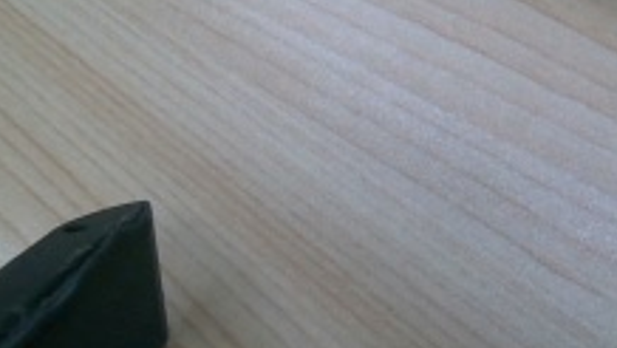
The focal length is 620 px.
the spot at [403, 295] to the spot at [493, 323] straight line (cm):
1.5
the spot at [496, 179] to the spot at [125, 157] straight line (cm):
6.6
the spot at [598, 224] to the spot at [284, 323] straight line (cm):
5.4
estimated depth of the spot at [598, 224] (cm):
9.8
depth at the spot at [493, 323] (cm):
9.4
